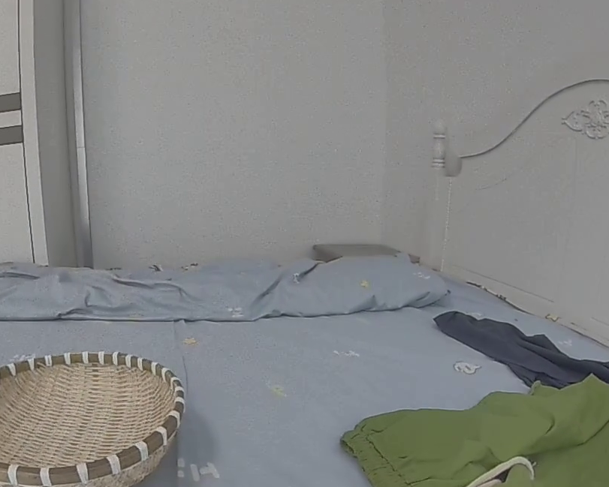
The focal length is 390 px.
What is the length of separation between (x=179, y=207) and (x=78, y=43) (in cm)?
93.1

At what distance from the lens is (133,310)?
2.714 ft

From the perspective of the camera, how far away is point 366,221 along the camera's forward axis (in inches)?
86.40

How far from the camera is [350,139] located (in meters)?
2.110

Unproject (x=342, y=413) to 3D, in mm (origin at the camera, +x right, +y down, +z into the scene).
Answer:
(62, 232, 528)

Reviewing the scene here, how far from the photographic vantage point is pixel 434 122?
5.694ft

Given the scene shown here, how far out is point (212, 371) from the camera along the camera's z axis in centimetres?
60.4

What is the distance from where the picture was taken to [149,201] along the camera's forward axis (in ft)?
5.839

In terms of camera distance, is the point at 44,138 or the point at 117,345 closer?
the point at 117,345

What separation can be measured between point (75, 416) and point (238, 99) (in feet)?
5.695

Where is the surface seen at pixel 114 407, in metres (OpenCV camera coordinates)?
(-0.241, 0.215, 0.438)

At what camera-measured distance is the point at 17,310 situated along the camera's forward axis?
2.391 feet

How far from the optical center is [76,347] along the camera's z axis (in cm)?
62.7

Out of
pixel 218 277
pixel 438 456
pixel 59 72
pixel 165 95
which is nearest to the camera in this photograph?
pixel 438 456

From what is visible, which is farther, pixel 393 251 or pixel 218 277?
pixel 393 251

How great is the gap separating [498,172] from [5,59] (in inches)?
67.73

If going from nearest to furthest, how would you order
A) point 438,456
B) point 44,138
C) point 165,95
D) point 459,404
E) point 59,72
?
1. point 438,456
2. point 459,404
3. point 44,138
4. point 59,72
5. point 165,95

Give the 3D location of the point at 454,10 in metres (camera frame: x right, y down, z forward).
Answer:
(0.645, -0.922, 1.523)

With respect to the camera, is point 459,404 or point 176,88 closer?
point 459,404

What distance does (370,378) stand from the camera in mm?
647

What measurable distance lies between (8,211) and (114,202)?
61.6 centimetres

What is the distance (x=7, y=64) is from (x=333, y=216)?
1630 millimetres

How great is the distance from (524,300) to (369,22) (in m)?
1.582
